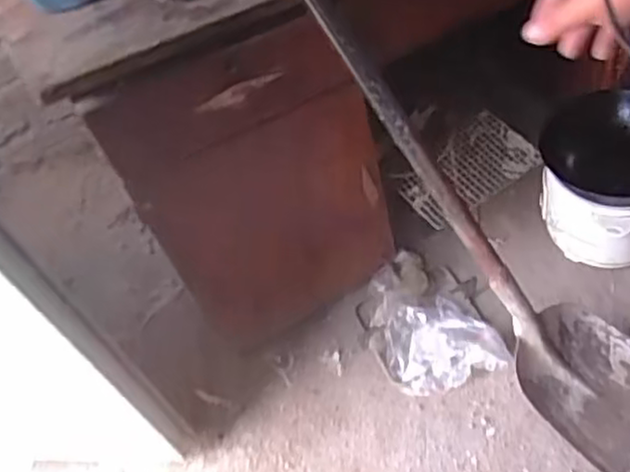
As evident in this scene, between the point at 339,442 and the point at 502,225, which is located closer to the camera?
the point at 339,442

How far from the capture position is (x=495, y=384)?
1.189 metres

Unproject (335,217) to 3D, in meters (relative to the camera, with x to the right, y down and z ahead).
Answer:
(0.044, -0.032, 1.254)

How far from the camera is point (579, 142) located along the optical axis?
45.01 inches

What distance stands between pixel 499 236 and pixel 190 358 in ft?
2.001

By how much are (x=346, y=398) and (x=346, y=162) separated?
16.18 inches

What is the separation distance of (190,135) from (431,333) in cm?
52.1

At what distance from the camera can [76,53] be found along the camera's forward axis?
2.947ft

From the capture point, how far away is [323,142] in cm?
113.1

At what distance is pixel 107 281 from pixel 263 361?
0.404 metres

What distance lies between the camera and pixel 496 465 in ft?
3.664

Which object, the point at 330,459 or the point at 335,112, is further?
the point at 330,459

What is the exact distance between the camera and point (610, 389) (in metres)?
1.098

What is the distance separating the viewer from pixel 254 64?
93.6 cm

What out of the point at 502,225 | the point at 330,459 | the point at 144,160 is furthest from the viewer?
the point at 502,225

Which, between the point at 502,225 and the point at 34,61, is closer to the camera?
the point at 34,61

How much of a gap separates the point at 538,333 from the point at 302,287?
17.66 inches

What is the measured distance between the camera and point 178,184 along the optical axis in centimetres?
105.7

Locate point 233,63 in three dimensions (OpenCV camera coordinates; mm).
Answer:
(-89, -212, 930)

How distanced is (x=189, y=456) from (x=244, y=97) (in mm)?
615

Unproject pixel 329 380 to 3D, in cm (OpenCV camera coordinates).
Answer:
(3.5, 25.9, 129.3)

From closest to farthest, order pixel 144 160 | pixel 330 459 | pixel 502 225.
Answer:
pixel 144 160 → pixel 330 459 → pixel 502 225

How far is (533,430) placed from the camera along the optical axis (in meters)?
1.131
